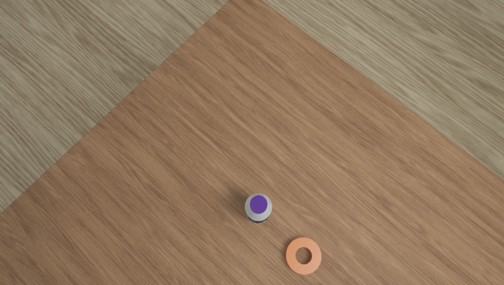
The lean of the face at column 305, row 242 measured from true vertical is 90°.
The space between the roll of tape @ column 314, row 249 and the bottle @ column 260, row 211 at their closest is 6.4 centimetres.
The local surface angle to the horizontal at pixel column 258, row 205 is 0°.
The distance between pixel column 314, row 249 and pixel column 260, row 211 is 16.8 centimetres.
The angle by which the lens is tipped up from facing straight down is 16°.
